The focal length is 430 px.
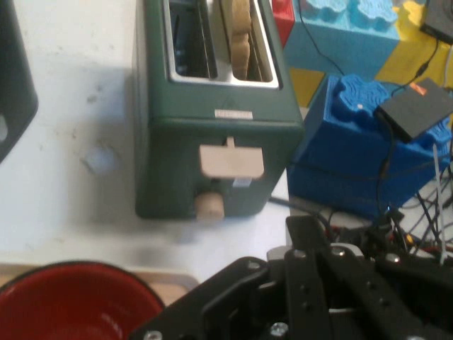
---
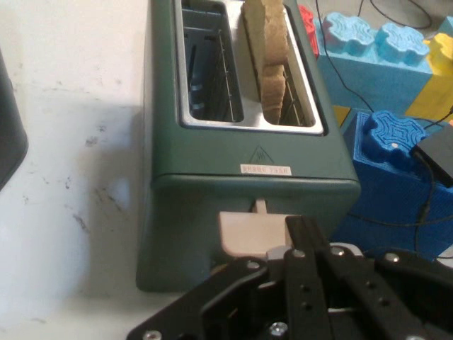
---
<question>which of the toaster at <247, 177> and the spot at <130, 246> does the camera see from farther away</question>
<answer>The spot at <130, 246>.</answer>
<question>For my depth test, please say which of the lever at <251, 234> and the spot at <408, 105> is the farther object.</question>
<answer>The spot at <408, 105>.</answer>
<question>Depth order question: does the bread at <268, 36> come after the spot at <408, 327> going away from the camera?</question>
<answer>Yep.</answer>
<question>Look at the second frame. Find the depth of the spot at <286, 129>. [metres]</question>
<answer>0.270 metres.</answer>
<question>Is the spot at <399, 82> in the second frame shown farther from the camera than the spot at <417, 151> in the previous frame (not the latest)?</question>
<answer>Yep.</answer>
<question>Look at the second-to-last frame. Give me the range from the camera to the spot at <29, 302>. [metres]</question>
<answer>0.317 metres.</answer>
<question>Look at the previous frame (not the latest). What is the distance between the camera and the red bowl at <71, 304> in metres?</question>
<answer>0.334 metres.</answer>
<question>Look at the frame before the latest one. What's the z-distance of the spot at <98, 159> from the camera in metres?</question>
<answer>0.462 metres.</answer>
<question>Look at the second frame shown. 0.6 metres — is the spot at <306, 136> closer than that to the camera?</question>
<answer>Yep.</answer>
